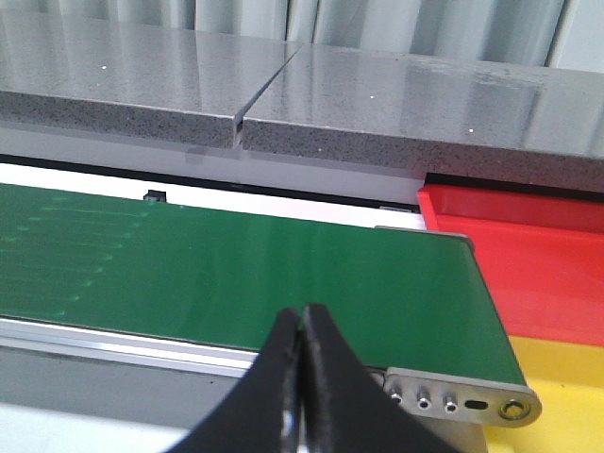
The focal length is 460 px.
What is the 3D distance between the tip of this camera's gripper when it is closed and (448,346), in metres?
0.17

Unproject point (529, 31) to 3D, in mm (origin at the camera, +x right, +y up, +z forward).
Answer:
(503, 413, 1042)

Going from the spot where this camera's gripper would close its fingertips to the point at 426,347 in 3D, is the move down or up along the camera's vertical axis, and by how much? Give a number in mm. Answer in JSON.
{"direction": "down", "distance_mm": 42}

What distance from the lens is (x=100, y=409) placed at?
0.935ft

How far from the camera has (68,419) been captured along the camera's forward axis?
28.7 cm

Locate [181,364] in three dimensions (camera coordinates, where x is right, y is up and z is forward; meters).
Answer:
(-0.068, -0.082, 0.256)

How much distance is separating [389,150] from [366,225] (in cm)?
8.7

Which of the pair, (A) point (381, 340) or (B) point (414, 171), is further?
(B) point (414, 171)

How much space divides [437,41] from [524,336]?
938 millimetres

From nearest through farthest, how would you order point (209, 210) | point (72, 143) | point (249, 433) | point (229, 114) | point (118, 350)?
point (249, 433), point (118, 350), point (209, 210), point (229, 114), point (72, 143)

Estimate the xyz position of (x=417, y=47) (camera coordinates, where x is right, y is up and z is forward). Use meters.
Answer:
(0.272, 0.407, 1.119)

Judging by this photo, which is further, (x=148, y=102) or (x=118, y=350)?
(x=148, y=102)

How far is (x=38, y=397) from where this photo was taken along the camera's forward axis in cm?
28.7

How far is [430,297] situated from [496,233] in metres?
0.26

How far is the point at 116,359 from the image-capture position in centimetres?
25.9

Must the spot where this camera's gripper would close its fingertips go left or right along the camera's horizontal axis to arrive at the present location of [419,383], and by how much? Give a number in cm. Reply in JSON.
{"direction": "right", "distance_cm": 5.9}

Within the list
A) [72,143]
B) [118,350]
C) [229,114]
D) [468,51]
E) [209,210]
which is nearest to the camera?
[118,350]

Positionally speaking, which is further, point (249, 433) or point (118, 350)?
point (118, 350)

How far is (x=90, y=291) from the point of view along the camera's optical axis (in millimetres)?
284

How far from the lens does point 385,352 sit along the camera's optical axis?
0.26 meters

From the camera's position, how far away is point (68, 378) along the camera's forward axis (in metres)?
0.27

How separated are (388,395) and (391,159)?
464 mm

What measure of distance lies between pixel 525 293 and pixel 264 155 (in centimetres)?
31.6

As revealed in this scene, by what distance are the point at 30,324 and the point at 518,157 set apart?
46.8cm

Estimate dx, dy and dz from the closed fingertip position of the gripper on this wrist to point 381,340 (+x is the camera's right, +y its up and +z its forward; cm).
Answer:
(4.3, -3.8, 14.6)

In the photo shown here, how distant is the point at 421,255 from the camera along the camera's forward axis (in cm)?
34.5

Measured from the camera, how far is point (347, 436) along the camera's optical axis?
63 mm
